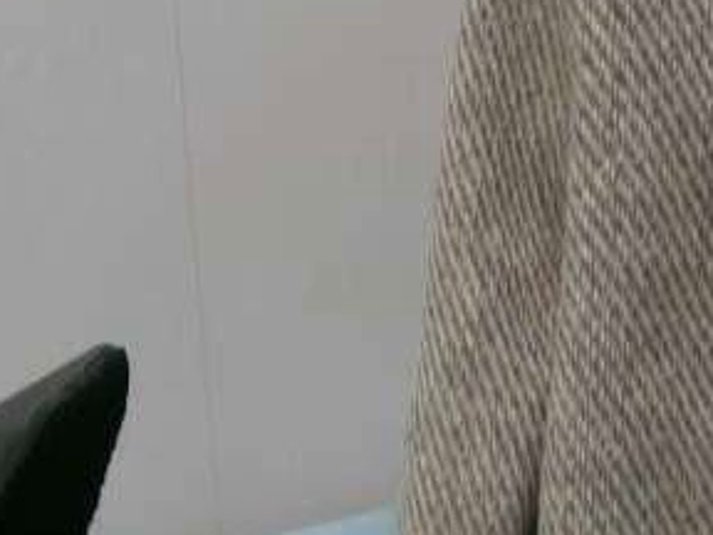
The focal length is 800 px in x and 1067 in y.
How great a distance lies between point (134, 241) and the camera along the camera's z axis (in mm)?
565

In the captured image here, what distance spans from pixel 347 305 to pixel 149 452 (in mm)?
168

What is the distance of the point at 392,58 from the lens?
0.634 m

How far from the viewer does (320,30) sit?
609 millimetres

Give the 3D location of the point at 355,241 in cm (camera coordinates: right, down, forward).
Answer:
(-0.1, -1.3, 61.7)

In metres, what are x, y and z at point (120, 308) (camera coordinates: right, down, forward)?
(-0.165, 0.022, 0.566)

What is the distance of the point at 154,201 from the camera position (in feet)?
1.863

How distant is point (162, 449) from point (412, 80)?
284 mm

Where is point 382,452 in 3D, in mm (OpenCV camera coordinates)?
(21, 113, 647)

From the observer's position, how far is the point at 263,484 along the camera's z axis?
24.16 inches

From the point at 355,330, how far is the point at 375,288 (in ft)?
0.095

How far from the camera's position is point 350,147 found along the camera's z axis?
2.024 feet

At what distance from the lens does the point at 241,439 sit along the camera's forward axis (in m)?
0.604

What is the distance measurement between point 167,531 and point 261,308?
142 millimetres

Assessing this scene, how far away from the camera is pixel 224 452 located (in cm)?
60.0

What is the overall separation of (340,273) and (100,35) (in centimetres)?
20.7

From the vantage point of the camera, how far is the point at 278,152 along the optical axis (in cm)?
59.4
